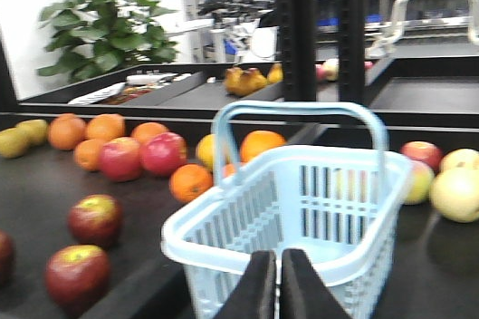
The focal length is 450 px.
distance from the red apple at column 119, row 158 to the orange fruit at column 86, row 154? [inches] 5.5 in
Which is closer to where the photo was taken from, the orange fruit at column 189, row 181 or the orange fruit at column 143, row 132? The orange fruit at column 189, row 181
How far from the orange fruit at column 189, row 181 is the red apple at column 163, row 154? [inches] 6.3 in
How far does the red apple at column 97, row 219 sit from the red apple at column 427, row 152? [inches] 22.3 in
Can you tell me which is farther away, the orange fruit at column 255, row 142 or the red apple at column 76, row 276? The orange fruit
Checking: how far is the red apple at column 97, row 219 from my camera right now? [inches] 26.5 in
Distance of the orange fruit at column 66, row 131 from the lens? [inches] 47.3 in
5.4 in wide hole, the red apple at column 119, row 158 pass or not Yes
